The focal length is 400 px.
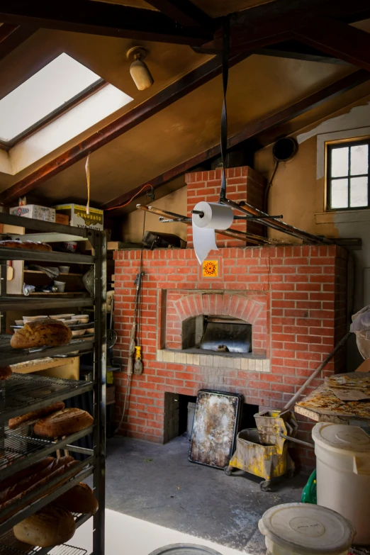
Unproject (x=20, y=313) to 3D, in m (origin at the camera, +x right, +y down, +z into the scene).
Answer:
(-1.67, 0.37, 4.07)

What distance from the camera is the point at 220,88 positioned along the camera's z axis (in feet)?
10.5

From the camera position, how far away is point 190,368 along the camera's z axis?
388 cm

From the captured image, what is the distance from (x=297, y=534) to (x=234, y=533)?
3.69 feet

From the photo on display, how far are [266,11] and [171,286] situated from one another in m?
2.41

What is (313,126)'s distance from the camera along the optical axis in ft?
13.2

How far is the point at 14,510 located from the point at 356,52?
9.36 feet

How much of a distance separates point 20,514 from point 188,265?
107 inches

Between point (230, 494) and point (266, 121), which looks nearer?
point (230, 494)

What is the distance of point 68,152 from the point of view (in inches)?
136

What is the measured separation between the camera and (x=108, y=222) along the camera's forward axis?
489 centimetres

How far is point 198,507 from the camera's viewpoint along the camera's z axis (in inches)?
111

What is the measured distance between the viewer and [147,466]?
345 centimetres

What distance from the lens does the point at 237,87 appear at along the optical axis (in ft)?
10.8

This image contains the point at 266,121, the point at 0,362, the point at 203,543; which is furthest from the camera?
the point at 266,121

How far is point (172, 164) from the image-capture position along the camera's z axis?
4.22m

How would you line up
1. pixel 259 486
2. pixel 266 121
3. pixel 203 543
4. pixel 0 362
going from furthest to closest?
pixel 266 121
pixel 259 486
pixel 203 543
pixel 0 362

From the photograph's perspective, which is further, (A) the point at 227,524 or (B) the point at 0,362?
(A) the point at 227,524

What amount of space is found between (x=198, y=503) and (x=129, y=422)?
1457mm

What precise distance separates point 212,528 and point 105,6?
3143 mm

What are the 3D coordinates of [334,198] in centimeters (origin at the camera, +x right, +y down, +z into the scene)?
(147, -78, 397)

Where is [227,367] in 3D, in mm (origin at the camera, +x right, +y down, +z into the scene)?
(390, 833, 3723)
